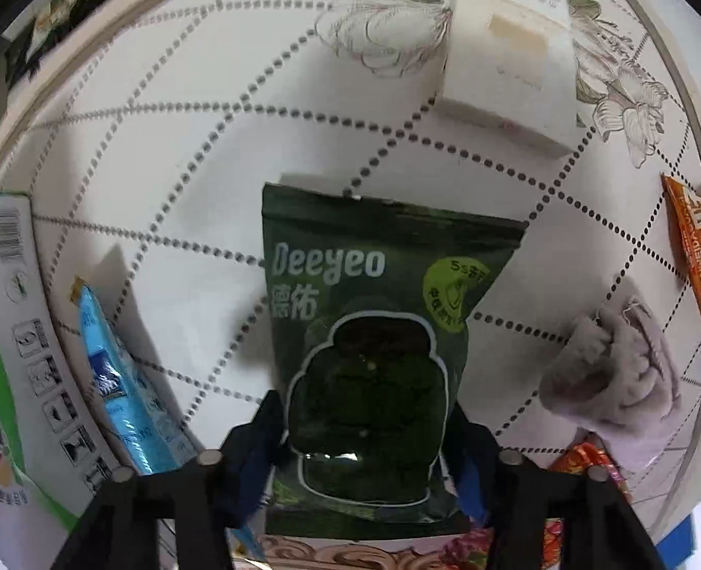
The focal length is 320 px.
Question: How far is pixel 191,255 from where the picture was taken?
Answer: Approximately 9.4 centimetres

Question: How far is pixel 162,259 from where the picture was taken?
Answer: Approximately 9.4 centimetres

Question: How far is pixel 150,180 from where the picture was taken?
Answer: Approximately 9.0 centimetres

